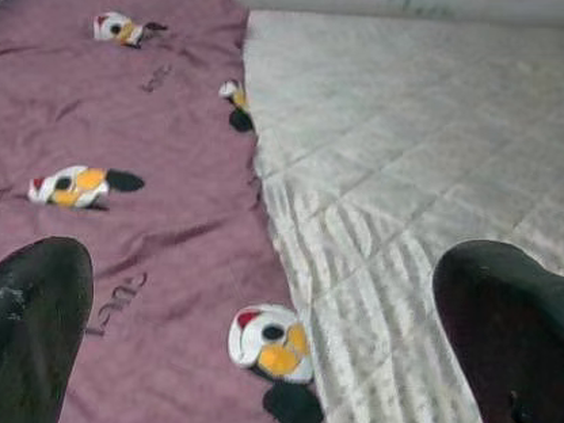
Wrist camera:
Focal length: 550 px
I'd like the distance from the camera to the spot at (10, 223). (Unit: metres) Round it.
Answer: 0.58 metres, roughly.
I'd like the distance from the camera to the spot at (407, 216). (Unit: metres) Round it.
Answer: 0.71 metres, roughly.
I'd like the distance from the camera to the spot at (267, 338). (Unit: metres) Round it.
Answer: 0.50 metres, roughly.
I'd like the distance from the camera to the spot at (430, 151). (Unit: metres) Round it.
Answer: 0.84 metres, roughly.
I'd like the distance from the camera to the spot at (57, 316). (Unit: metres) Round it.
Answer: 0.08 metres, roughly.
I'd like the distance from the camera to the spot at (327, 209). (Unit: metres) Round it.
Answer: 0.70 metres, roughly.
